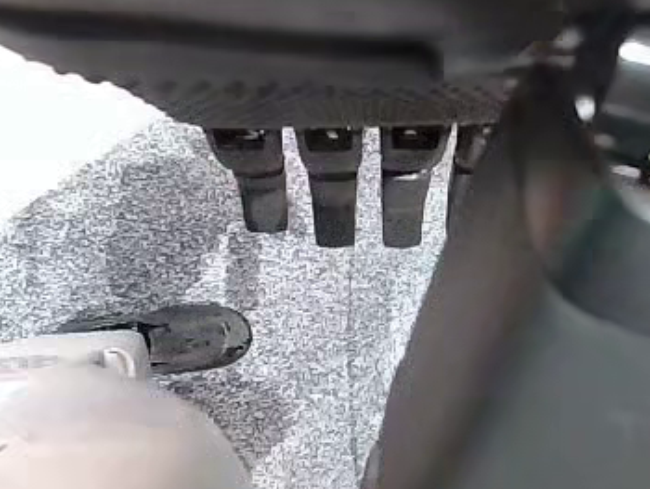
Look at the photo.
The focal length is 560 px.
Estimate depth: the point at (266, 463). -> I'd estimate 61.3 centimetres.
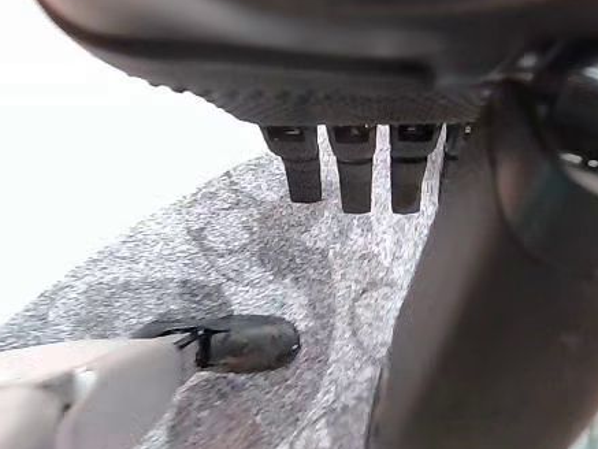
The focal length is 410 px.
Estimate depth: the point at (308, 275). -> I'd estimate 56.8 centimetres.
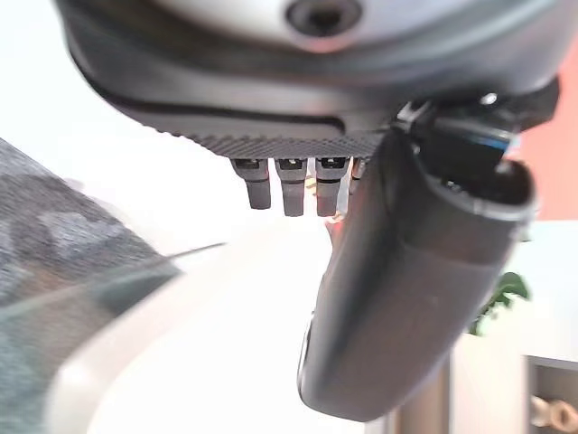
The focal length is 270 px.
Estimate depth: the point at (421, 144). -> I'd estimate 5.5 centimetres.
